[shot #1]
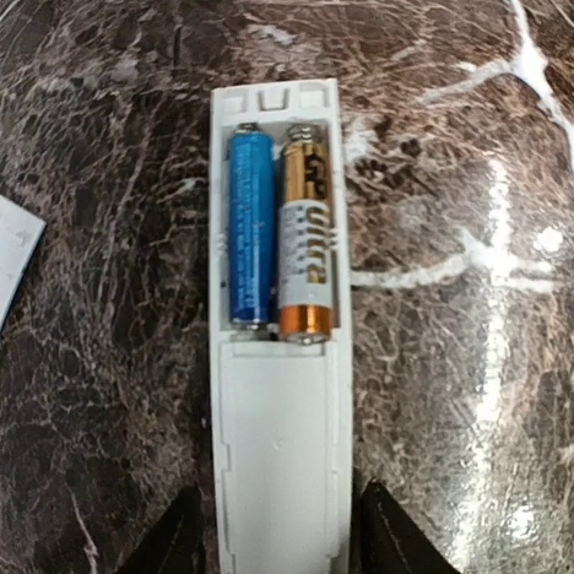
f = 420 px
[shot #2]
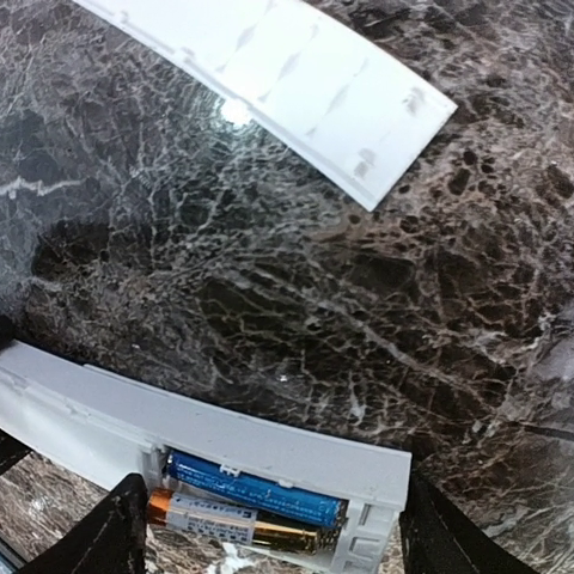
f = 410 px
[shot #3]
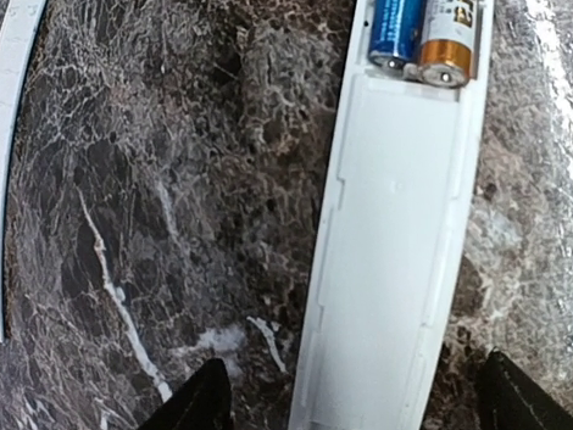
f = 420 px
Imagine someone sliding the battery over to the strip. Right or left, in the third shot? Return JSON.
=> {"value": "left"}
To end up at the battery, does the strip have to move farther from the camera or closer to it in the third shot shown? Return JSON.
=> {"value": "closer"}
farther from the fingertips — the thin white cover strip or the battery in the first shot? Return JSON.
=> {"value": "thin white cover strip"}
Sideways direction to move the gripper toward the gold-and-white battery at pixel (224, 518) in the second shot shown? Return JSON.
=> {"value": "left"}
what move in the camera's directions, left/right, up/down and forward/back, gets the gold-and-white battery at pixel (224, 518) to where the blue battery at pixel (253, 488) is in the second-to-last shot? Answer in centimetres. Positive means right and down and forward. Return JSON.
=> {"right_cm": 0.7, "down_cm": -0.9, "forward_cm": 0.0}
